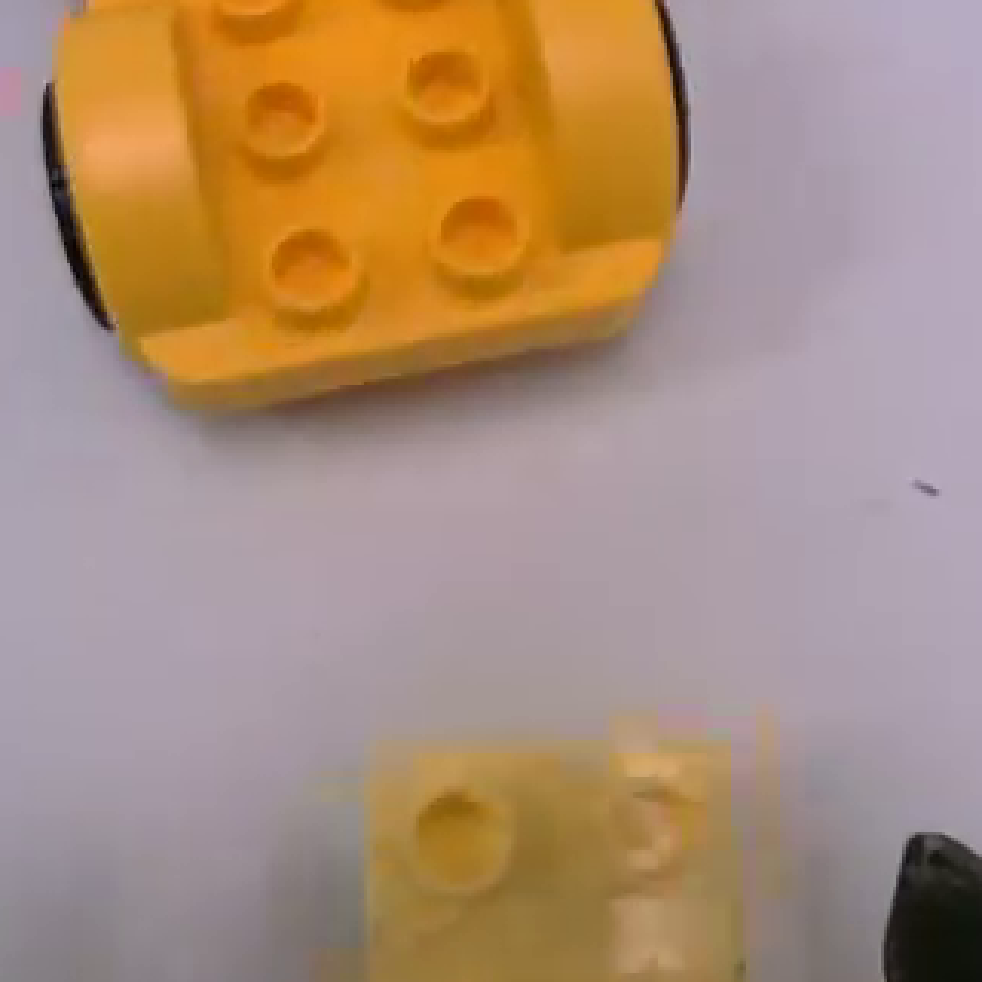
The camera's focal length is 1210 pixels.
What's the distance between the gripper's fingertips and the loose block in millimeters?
12
